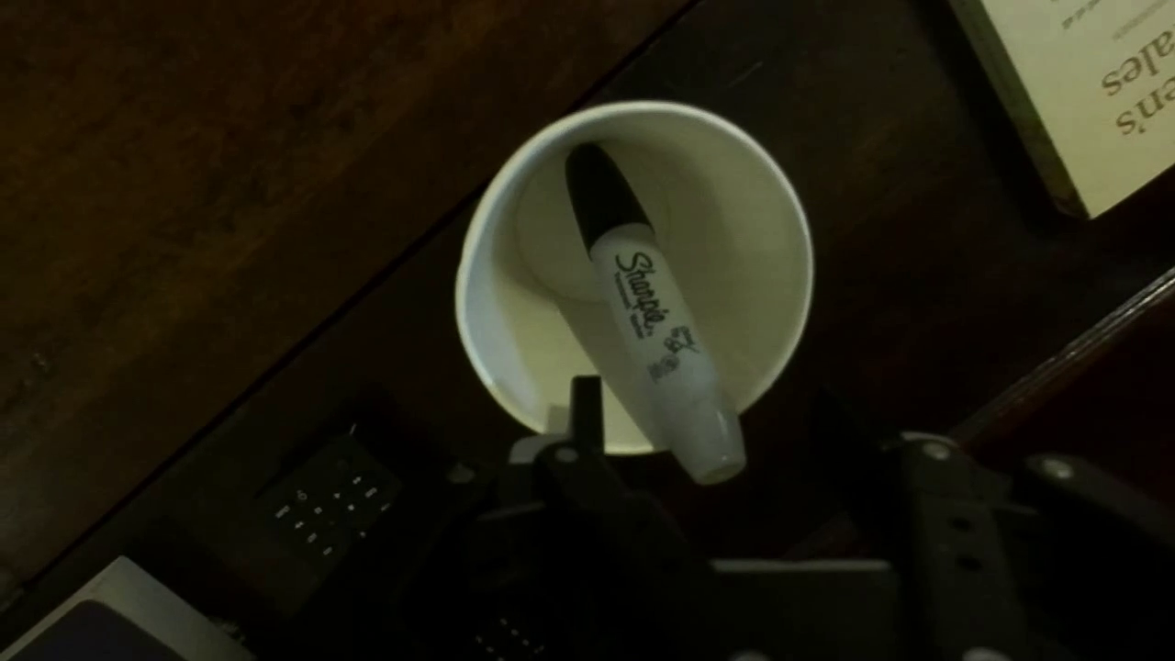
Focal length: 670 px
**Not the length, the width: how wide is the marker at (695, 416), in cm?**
My estimate is 2.0 cm.

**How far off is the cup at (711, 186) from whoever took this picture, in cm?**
Close to 20.4 cm.

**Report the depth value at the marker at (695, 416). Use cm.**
The marker at (695, 416) sits about 16.9 cm away.

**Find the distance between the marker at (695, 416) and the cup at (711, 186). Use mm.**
Close to 75 mm.

